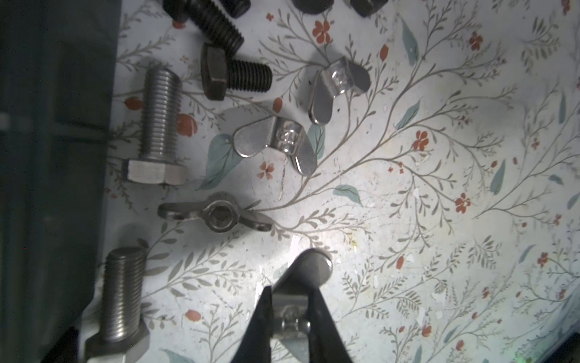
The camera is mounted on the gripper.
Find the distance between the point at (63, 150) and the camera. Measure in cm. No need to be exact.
approx. 7 cm
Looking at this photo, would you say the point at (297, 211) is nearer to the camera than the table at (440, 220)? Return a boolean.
true
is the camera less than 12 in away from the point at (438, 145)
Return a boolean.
true
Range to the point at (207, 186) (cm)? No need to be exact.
approx. 12 cm
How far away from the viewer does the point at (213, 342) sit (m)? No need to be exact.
approx. 0.13 m
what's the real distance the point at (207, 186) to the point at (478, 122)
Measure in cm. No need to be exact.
approx. 23 cm
